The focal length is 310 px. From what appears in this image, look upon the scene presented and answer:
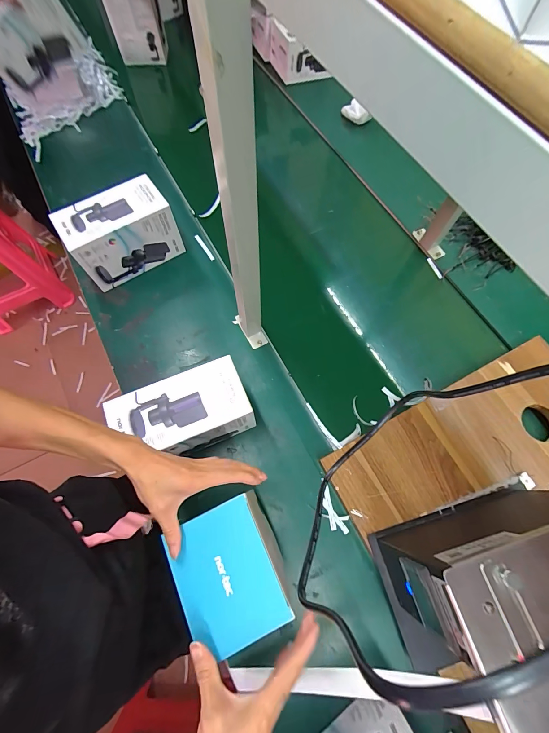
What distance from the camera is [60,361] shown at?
1.479m

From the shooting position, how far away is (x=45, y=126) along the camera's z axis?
3.080 feet

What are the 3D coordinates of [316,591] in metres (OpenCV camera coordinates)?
(0.077, 0.411, 0.568)

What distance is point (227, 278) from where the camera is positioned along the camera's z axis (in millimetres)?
804

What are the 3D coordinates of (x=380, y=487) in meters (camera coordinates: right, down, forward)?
(0.207, 0.236, 0.607)

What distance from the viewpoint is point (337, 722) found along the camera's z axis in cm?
49.2

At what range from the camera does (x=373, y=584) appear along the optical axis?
0.571 meters

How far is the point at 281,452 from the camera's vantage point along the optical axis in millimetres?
664

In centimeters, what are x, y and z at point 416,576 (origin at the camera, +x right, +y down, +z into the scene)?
(18.7, 27.6, 40.9)

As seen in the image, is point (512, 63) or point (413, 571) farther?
point (413, 571)

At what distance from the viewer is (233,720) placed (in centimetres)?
29.3

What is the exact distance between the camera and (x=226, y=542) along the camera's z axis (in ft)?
1.291

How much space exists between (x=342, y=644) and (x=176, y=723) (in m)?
0.756

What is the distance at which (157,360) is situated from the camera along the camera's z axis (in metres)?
0.704

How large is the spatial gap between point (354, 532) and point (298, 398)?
0.283m

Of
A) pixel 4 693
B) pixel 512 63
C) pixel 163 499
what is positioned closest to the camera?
pixel 512 63

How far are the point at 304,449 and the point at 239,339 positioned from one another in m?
0.292

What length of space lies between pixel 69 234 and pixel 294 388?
0.565 m

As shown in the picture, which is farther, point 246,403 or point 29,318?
point 29,318

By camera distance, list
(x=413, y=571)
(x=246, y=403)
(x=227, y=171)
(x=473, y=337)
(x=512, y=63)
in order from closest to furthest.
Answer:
(x=512, y=63) < (x=413, y=571) < (x=246, y=403) < (x=227, y=171) < (x=473, y=337)

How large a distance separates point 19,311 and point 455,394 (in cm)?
181.4

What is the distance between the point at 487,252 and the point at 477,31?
0.856 m

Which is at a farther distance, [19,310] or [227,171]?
[19,310]
